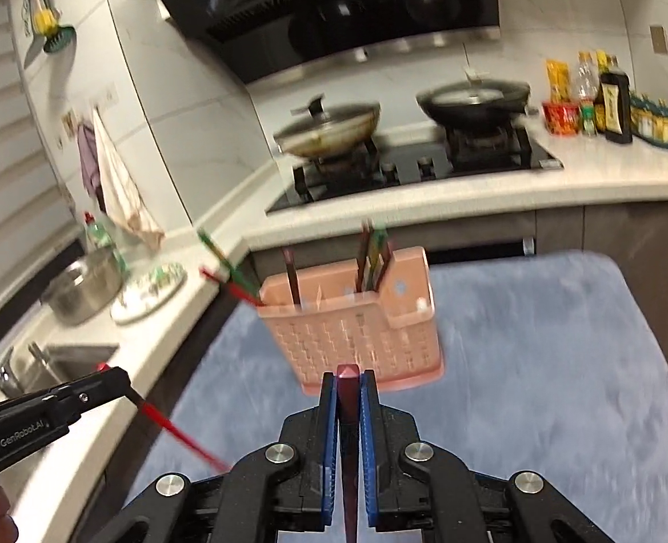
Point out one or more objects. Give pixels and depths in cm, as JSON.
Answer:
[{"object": "dark maroon chopstick", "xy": [349, 462], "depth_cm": 11.6}]

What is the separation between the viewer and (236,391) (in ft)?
1.593

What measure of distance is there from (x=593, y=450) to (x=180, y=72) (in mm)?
1193

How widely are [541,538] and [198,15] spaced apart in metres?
1.149

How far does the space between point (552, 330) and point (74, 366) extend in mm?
922

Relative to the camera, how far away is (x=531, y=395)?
1.086 ft

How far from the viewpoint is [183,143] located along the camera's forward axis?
2.816 ft

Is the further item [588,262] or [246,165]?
[246,165]

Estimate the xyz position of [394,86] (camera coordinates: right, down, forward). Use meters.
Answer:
(0.200, -0.642, 1.090)

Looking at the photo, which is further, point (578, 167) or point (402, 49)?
point (402, 49)

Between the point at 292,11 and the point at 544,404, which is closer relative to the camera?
the point at 544,404

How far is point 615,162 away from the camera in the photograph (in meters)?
0.633

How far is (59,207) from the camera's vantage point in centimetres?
89.9

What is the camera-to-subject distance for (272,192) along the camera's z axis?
1097 millimetres

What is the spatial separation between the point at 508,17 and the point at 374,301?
1.147 meters

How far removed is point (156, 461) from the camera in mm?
409

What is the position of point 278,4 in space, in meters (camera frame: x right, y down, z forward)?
(-0.168, -0.776, 0.804)

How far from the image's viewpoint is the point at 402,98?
3.640 feet
